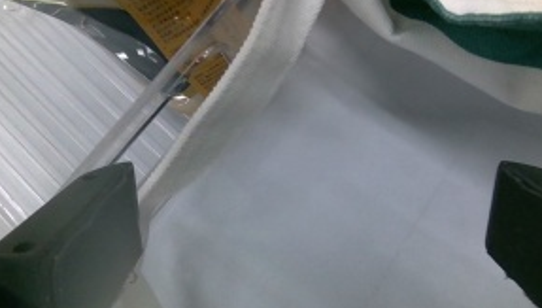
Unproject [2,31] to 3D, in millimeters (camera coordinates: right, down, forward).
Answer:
(-136, -62, 208)

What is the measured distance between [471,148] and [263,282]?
0.101m

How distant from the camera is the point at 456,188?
0.164m

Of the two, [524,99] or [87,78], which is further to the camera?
[87,78]

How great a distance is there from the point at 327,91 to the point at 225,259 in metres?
0.085

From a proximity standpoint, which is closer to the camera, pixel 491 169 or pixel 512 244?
pixel 512 244

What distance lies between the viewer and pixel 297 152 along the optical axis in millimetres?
177

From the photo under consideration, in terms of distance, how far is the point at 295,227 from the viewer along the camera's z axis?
0.173 metres

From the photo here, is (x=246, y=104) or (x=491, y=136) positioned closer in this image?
(x=246, y=104)

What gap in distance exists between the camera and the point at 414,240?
0.538ft

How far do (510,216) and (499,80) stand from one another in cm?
7.2

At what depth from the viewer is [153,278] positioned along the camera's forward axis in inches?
7.08

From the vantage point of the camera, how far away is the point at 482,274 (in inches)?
6.22

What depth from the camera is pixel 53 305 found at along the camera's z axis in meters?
0.062

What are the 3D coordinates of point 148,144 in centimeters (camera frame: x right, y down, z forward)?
(-5.6, -0.4, 18.7)

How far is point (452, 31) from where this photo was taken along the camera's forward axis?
0.414 ft

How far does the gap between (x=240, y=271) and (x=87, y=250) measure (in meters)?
0.109

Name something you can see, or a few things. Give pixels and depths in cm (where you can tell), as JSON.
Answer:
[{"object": "strap", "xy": [254, 89], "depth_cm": 12.3}, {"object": "tray wall", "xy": [187, 70]}]
